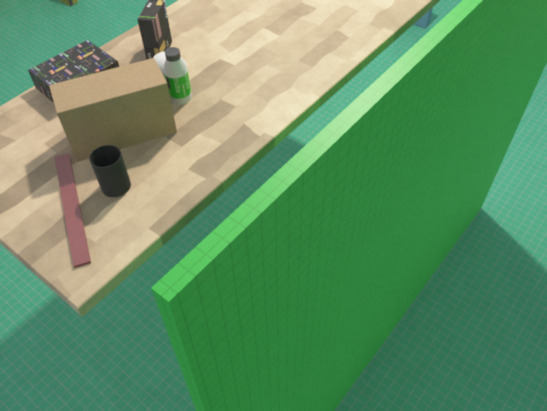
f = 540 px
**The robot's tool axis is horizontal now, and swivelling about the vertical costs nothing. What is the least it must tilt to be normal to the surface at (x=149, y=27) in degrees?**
0

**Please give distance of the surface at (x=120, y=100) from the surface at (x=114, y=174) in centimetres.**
13.9

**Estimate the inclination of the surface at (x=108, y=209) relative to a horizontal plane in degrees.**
0

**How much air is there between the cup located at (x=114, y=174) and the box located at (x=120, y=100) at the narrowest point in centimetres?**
6.4

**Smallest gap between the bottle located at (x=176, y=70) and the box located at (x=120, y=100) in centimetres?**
1.9

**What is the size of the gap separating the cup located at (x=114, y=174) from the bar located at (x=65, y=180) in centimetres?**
4.2

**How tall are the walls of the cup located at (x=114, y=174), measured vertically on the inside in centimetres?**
7.5

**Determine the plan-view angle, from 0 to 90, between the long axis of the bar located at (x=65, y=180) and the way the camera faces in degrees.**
20

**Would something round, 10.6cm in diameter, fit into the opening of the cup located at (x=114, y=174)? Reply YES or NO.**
NO

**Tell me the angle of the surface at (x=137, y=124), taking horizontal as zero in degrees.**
90

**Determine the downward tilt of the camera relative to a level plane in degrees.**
51

